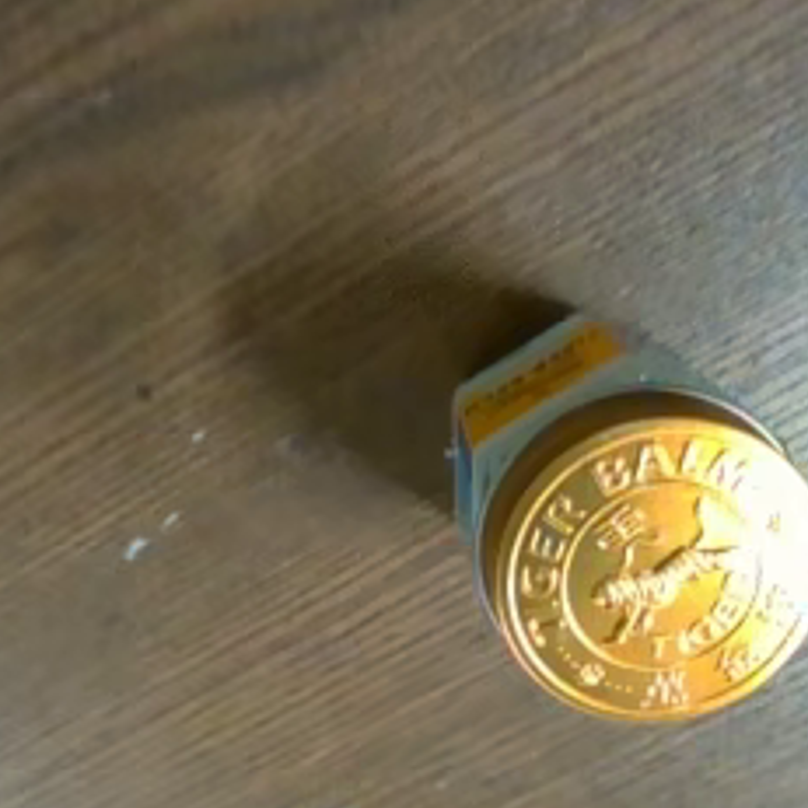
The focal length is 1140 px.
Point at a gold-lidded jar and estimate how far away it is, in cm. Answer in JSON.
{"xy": [634, 505], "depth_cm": 12.7}
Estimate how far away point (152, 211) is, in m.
0.166
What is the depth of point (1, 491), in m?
0.181
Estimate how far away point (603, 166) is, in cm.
16.4
